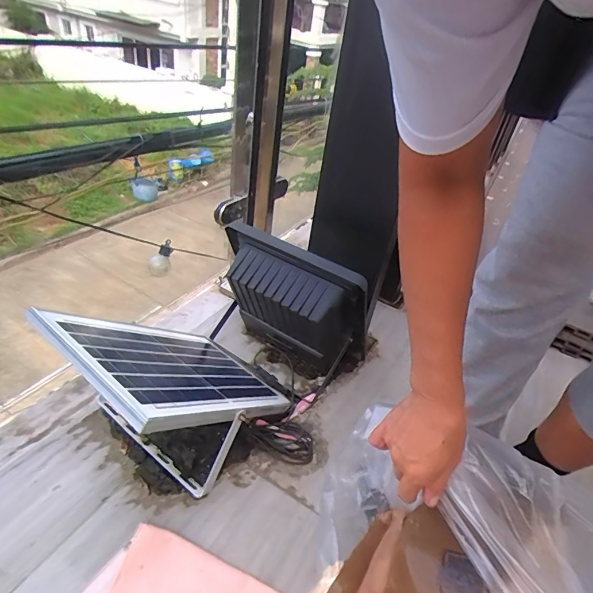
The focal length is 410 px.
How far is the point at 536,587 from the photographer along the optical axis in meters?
0.337

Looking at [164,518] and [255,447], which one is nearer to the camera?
[164,518]

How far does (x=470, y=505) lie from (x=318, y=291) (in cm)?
36.6

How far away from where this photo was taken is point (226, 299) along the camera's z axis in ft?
2.979

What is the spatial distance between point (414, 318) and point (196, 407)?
0.272 metres

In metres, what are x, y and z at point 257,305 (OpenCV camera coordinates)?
(-0.069, 0.016, 0.733)

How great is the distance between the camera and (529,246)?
0.416 metres

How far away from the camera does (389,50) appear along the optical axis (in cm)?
26.6

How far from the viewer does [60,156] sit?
89.0cm

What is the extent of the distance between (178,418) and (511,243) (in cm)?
39.6

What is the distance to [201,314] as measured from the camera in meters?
0.869

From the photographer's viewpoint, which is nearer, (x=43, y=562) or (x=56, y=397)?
(x=43, y=562)

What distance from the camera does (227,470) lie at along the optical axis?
605mm

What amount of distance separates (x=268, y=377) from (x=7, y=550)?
0.407m

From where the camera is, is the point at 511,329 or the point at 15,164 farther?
the point at 15,164

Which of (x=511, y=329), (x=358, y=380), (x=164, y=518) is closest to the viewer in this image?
(x=511, y=329)

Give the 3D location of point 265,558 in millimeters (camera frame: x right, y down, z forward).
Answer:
(-39, 330, 524)

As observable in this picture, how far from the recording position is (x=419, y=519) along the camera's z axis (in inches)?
17.53

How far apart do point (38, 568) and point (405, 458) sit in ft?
1.483

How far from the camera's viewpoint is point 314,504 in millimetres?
573

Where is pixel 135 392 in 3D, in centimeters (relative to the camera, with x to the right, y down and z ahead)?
(-17.1, 10.2, 44.0)

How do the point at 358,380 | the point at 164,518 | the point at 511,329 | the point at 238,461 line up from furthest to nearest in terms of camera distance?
the point at 358,380 → the point at 238,461 → the point at 164,518 → the point at 511,329

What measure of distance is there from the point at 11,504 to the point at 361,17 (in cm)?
78.7
